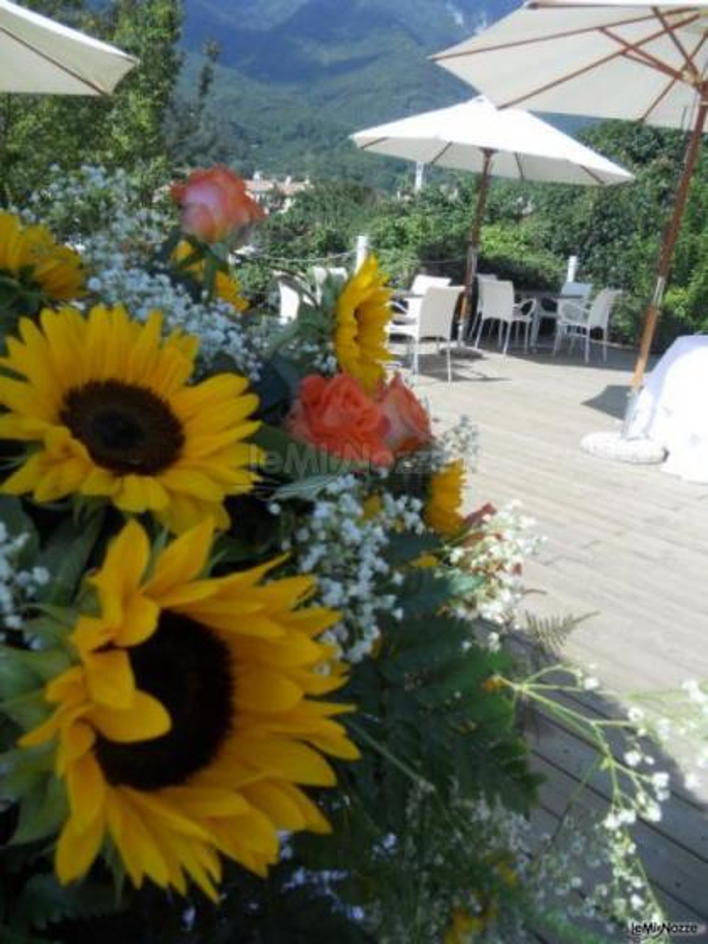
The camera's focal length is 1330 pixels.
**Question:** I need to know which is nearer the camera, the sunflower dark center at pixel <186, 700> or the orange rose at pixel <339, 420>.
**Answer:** sunflower dark center

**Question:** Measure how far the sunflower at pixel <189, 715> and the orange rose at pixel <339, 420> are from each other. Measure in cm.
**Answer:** 17.9

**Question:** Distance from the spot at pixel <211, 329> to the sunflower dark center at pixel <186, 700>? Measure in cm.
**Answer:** 22.2

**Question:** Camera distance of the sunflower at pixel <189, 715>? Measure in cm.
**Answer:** 53.4

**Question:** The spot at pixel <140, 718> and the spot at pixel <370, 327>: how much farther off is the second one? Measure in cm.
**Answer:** 30.2

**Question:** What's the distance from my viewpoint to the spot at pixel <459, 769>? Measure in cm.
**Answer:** 63.3

